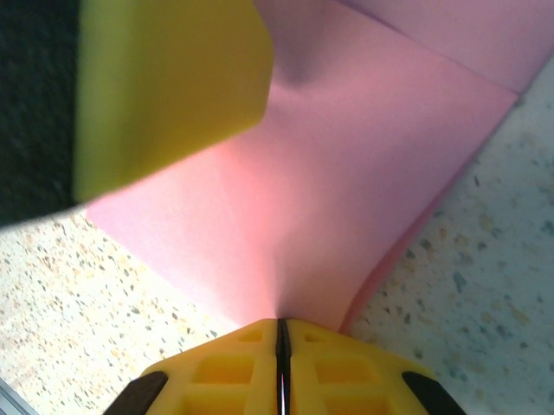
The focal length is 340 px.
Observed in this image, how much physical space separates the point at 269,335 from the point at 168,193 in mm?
50

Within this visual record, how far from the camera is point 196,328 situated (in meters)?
0.112

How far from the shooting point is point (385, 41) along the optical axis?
0.203ft

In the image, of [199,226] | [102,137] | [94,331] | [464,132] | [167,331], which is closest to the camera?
[102,137]

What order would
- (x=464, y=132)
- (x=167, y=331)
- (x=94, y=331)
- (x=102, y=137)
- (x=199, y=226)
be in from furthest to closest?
1. (x=94, y=331)
2. (x=167, y=331)
3. (x=199, y=226)
4. (x=464, y=132)
5. (x=102, y=137)

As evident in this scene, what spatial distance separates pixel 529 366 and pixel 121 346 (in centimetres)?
13.7

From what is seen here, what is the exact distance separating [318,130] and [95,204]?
0.086m

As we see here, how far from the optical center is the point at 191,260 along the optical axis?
4.05 inches

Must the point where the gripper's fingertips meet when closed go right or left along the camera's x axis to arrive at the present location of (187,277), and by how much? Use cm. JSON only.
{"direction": "left", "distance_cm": 3.0}

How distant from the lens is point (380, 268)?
7.6 cm

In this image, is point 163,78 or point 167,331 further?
point 167,331

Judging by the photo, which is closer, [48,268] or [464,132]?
[464,132]

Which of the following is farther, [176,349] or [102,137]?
[176,349]

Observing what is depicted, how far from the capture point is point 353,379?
70 mm

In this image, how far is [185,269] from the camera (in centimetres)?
10.6

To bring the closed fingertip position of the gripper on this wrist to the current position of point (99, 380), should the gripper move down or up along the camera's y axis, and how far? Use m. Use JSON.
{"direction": "down", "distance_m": 0.045}

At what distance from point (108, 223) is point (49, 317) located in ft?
0.272

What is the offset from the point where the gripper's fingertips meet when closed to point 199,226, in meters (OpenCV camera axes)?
(-0.024, -0.030, 0.004)

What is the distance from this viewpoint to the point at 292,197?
8.0 centimetres

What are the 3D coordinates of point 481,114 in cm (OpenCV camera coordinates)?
(3.5, -1.7, 5.8)

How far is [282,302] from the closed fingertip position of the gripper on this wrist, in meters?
0.010

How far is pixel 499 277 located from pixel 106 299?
131 mm

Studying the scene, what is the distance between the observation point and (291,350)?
0.233 feet

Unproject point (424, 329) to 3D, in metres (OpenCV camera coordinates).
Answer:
(0.033, 0.026, 0.075)

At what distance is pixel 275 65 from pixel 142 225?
6.7cm

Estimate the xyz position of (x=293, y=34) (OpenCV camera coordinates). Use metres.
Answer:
(0.003, -0.036, 0.069)

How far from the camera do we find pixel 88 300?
0.458 ft
